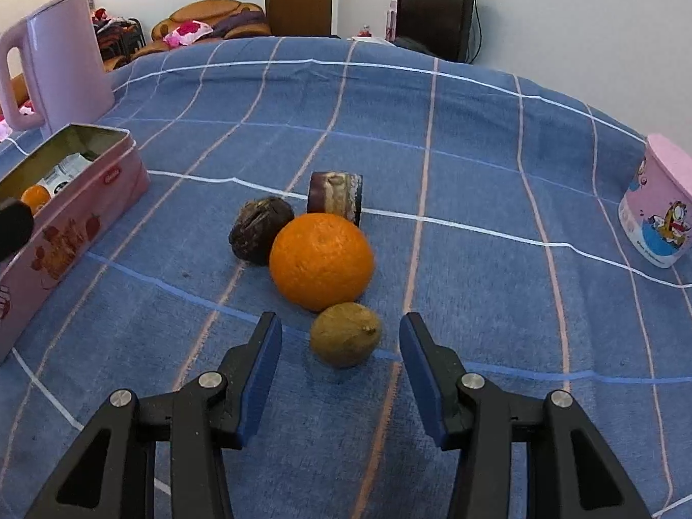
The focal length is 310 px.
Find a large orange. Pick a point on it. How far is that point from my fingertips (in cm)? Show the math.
Where the fingertips would meet: pixel (341, 325), depth ≈ 12.9 cm
Large orange: pixel (322, 259), depth ≈ 12.8 cm
Ahead = object depth − fingertip depth = 12.8 − 12.9 = -0.1 cm
Right of the fingertips ≈ -0.8 cm
Down from the fingertips ≈ -2.8 cm
Distance = √(ahead² + right² + down²) = √((-0.1)² + (-0.8)² + (-2.8)²) = 2.9 cm
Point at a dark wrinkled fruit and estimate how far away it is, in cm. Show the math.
Position in the image: (257, 227)
Edge pixels: (241, 259), (277, 197)
Apparent size = √((277 − 241)² + (259 − 197)²) = 72 px
Real size ≈ 3.6 cm
Depth = focal length × real size ÷ apparent size = 310 × 3.6 ÷ 72 = 15.5 cm
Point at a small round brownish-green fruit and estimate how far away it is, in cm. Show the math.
Position in the image: (344, 335)
Edge pixels: (323, 361), (366, 307)
Apparent size = √((366 − 323)² + (361 − 307)²) = 69 px
Real size ≈ 2.7 cm
Depth = focal length × real size ÷ apparent size = 310 × 2.7 ÷ 69 = 12.1 cm
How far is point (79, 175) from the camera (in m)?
0.15
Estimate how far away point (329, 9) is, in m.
3.38
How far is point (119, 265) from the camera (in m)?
0.16
